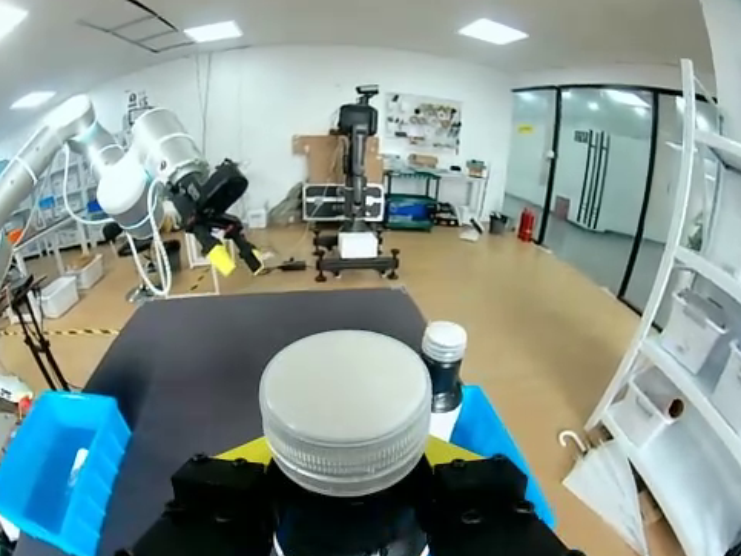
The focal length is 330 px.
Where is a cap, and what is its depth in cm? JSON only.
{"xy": [345, 407], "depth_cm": 7.5}
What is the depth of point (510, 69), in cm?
343.0
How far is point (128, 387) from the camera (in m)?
0.45
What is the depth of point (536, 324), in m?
2.21
